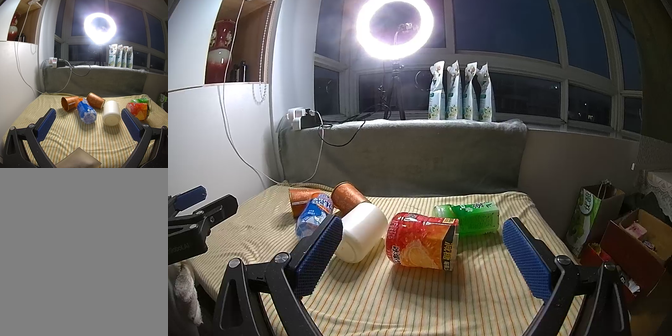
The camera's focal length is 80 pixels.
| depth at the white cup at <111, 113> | 257 mm |
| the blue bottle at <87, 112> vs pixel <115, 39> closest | The blue bottle at <87, 112> |
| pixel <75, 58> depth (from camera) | 1323 mm |
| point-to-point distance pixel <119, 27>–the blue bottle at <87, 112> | 1521 mm |
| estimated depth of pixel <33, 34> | 453 mm |
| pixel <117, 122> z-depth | 254 mm |
